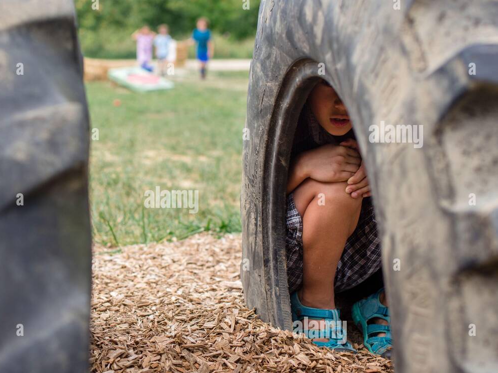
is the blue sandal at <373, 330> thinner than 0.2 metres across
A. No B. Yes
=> B
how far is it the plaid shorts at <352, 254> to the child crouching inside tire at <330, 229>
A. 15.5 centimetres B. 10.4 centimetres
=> A
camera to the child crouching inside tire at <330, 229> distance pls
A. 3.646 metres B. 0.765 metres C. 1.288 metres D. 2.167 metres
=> D
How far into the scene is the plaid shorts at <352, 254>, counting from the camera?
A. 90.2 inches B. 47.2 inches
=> A
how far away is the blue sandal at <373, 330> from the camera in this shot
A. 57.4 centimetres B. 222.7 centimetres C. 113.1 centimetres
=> B
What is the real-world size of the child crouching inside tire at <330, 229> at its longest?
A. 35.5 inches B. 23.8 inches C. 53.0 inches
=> B
